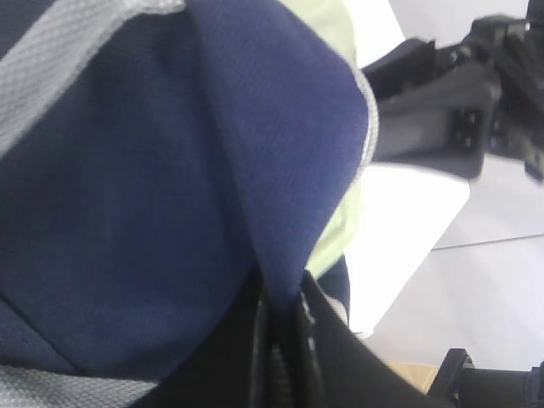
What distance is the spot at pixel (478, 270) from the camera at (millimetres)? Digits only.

873

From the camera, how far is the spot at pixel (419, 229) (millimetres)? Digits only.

620

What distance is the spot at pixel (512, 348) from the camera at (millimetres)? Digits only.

891

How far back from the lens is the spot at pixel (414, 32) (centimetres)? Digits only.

73.6

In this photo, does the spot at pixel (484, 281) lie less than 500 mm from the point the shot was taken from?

No.

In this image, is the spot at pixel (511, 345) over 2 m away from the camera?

No.

